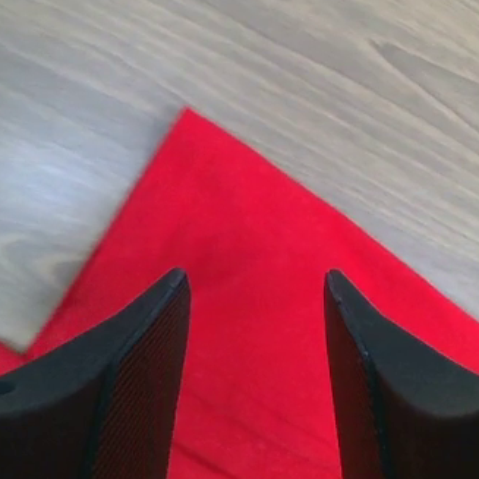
In order to align with the cloth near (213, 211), should the arm translate left or right?
Answer: left
After going 4 cm forward, am I still short of the cloth?
Answer: yes
